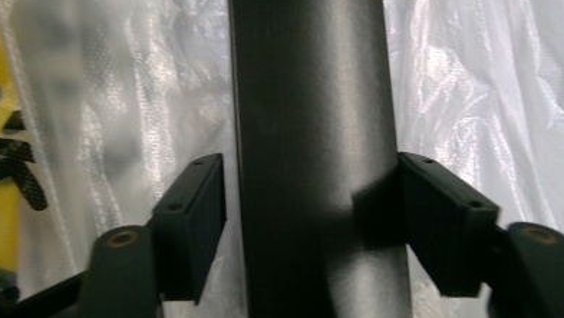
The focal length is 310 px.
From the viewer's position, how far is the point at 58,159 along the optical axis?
0.106 metres

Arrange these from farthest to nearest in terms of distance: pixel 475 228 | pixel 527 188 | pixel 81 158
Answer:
pixel 527 188 → pixel 81 158 → pixel 475 228

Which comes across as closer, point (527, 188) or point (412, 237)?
point (412, 237)

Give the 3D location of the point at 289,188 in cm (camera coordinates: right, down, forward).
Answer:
(0.2, 0.8, 8.5)

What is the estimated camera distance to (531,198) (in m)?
0.140

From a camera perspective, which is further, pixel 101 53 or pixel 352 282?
pixel 101 53

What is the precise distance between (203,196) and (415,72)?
0.106 m

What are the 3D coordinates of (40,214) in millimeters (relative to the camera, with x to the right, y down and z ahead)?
(-81, 19, 105)

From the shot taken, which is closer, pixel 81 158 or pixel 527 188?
pixel 81 158

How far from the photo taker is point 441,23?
13.3 cm

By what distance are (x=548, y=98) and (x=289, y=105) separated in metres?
0.113

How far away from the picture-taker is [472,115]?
0.442 ft

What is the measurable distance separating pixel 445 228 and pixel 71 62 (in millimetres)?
126

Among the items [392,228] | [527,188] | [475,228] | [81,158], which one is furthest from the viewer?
[527,188]

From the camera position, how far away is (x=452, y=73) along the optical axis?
0.132 meters

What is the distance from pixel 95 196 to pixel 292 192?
0.254ft

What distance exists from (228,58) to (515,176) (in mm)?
140

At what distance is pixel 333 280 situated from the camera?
0.083 metres

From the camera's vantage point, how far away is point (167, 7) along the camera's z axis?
0.130m

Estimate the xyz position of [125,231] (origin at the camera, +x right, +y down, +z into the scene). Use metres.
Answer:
(-0.033, 0.015, 0.067)

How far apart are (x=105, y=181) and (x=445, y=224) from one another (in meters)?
0.113

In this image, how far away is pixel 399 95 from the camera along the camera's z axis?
0.443ft

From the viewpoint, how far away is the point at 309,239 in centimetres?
8.4
